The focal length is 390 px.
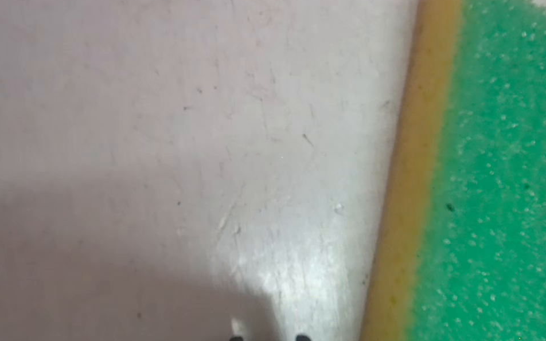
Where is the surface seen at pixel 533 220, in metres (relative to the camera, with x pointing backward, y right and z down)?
(-0.112, 0.074, 0.013)

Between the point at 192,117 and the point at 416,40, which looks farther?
the point at 416,40

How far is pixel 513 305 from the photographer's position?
0.112 metres

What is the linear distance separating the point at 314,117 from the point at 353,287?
48 mm

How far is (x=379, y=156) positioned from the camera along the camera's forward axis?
0.373ft

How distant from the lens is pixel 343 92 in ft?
0.351

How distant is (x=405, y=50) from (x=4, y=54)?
0.102 metres

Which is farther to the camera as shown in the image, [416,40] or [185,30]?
[416,40]

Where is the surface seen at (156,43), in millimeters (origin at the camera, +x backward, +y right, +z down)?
(-87, -27, -28)

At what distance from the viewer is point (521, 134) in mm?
108

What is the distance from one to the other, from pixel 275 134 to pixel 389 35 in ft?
0.148

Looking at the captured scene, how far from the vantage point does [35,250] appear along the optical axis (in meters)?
0.083

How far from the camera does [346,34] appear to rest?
4.14 inches

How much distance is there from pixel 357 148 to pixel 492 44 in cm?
4.4

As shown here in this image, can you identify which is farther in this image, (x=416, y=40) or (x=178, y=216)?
(x=416, y=40)

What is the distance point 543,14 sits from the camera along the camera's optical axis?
108mm

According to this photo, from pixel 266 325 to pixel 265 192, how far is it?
3.3cm

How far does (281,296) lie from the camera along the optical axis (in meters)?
0.106

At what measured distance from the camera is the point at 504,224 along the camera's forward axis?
0.357 feet

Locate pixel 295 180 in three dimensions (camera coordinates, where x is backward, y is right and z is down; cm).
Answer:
(-10.4, 0.6, 0.2)
